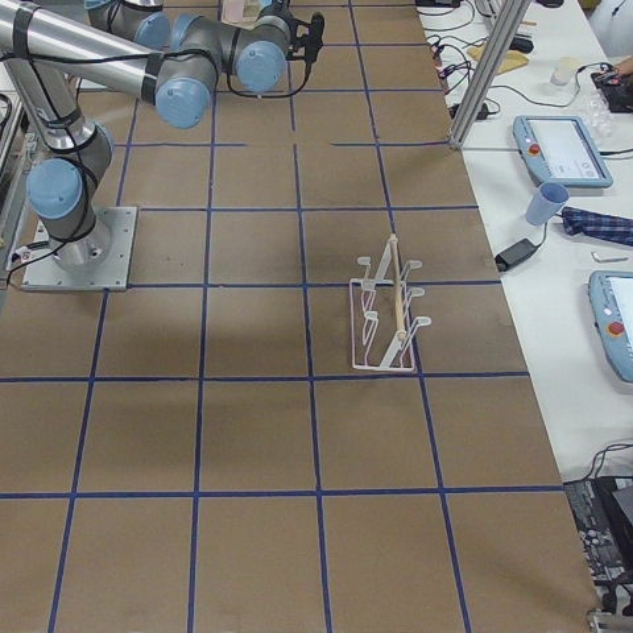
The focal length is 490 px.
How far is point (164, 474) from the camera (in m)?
0.964
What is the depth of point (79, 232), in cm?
111.3
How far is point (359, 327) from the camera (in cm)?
111.3
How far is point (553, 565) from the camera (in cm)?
87.6
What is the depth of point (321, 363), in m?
1.078
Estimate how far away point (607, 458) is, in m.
1.037
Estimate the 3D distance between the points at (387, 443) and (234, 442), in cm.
31.2
